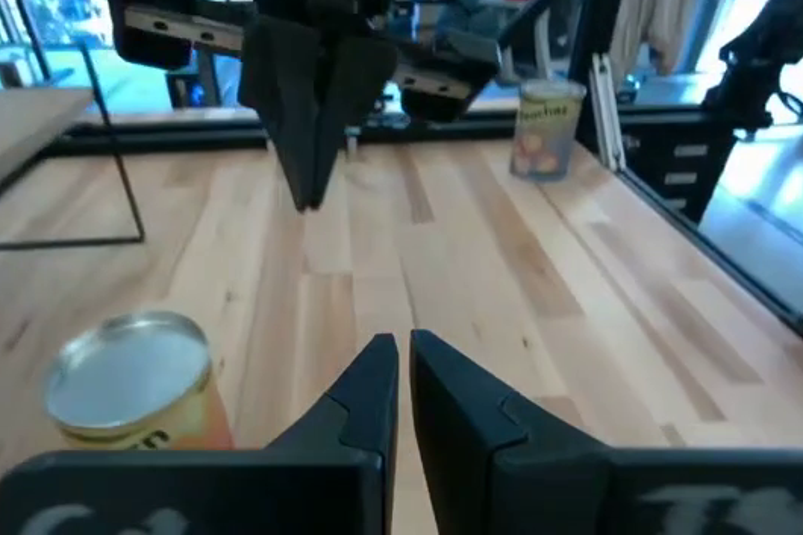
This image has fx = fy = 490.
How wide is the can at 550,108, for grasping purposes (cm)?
I'd say 6.1 cm.
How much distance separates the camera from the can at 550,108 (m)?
About 0.524 m from the camera.
